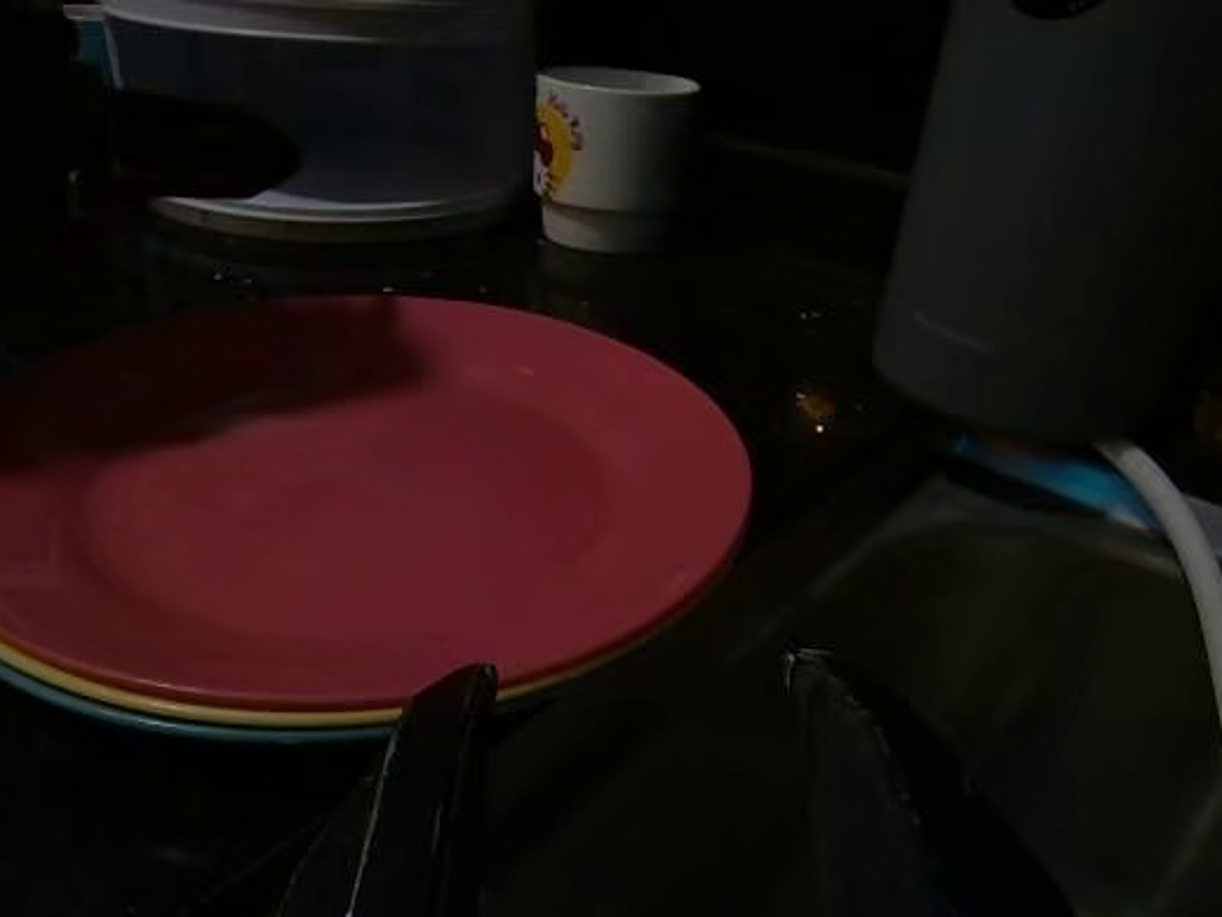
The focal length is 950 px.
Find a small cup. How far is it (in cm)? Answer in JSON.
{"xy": [609, 128], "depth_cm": 46.2}
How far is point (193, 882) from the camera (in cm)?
16.3
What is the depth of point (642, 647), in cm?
19.9
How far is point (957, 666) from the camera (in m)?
0.36
